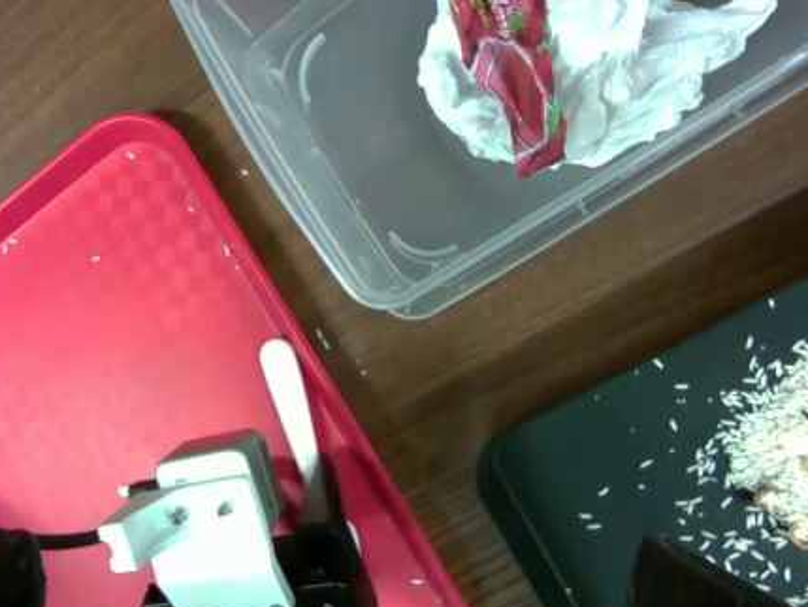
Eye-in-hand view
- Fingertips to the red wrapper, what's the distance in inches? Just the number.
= 10.7
